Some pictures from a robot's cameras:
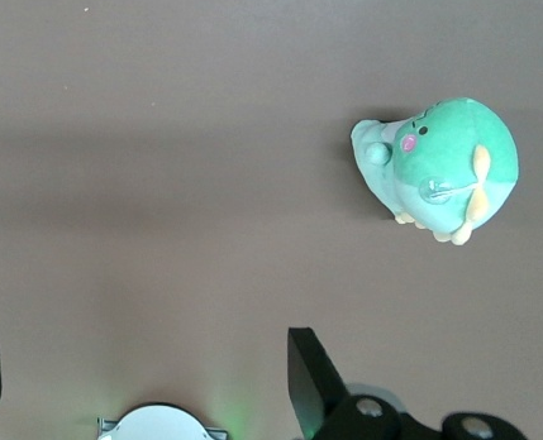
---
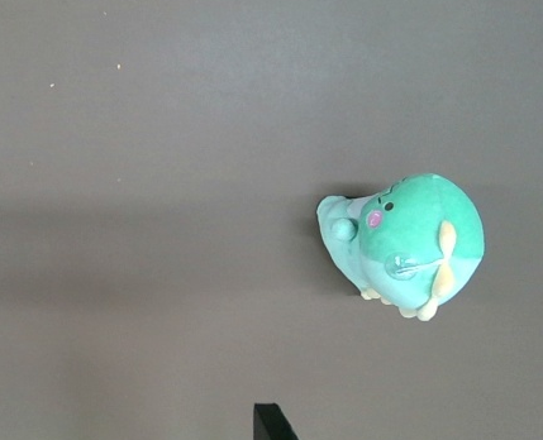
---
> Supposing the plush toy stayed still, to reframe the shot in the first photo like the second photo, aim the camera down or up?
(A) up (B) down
A
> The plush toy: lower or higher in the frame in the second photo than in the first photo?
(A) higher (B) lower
B
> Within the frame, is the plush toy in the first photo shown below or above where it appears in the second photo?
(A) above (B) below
A
